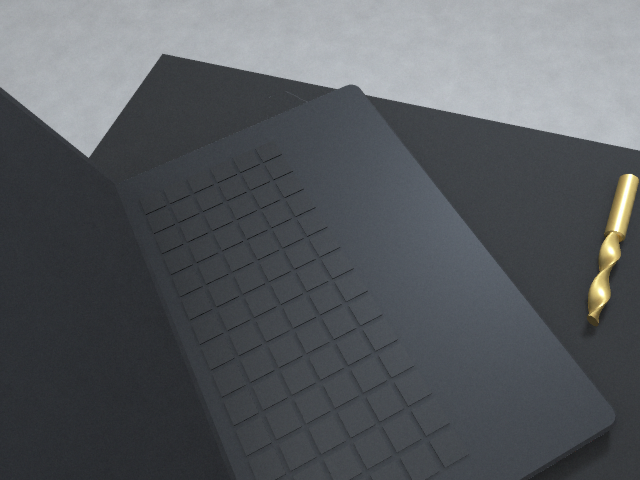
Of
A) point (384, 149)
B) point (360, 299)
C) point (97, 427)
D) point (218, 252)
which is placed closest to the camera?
point (97, 427)

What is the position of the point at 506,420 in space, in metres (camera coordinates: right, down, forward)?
(0.106, 0.102, 0.320)

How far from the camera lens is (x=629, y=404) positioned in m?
0.33

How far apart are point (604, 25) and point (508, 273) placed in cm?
147.7

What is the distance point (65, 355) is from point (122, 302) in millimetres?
81

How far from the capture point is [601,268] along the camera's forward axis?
37.2cm

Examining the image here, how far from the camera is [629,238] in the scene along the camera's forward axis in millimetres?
390

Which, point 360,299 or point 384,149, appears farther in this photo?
point 384,149

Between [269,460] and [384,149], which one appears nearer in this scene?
[269,460]

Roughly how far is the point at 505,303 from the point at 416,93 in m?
1.21

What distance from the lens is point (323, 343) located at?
1.154ft

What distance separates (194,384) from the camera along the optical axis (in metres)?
0.34

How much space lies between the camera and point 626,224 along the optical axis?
383mm

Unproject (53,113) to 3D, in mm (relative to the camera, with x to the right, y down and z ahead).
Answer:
(-731, -347, 1550)

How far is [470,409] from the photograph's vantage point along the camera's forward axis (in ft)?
1.07

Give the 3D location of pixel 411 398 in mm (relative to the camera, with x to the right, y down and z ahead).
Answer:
(53, 93, 330)

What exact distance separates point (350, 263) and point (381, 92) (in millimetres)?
1193

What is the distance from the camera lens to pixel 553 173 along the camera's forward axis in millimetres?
423

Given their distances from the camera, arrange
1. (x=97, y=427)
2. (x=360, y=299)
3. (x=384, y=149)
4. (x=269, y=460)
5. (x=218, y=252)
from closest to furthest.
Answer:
1. (x=97, y=427)
2. (x=269, y=460)
3. (x=360, y=299)
4. (x=218, y=252)
5. (x=384, y=149)

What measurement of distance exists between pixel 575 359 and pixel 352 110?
0.802 ft

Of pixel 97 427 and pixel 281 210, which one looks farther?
pixel 281 210

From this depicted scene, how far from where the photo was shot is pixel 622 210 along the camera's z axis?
38.7 centimetres

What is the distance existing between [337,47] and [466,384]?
1412 mm
